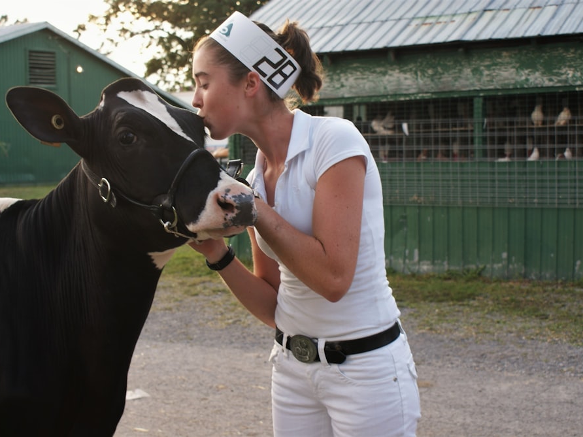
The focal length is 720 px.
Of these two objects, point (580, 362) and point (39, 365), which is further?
point (580, 362)

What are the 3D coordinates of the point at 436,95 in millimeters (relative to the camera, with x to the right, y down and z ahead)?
(2015, -1719, 10038)

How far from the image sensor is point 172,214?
93.6 inches

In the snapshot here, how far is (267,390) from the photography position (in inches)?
215

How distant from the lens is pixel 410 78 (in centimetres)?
1015

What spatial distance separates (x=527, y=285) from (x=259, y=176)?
7163 mm

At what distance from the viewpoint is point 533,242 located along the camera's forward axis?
934cm

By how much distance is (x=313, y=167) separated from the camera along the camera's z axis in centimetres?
242

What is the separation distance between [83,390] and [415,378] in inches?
47.6

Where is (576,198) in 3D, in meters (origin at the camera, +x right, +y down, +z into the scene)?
(3.58, -0.25, 9.09)

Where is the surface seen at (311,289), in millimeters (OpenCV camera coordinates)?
(68, 243, 2456)

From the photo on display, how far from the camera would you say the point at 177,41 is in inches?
1256

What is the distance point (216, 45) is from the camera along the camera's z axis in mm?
2522

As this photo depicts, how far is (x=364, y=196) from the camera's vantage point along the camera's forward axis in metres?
2.44

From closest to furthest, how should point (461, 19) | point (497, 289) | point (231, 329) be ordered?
point (231, 329), point (497, 289), point (461, 19)

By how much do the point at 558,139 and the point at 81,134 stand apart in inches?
323

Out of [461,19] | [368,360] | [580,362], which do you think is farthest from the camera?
[461,19]

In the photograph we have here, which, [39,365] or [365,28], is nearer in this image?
[39,365]

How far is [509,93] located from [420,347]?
178 inches

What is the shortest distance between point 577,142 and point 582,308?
2484 millimetres

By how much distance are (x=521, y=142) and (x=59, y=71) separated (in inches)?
772

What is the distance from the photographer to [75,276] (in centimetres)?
274

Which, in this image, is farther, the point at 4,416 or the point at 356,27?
the point at 356,27
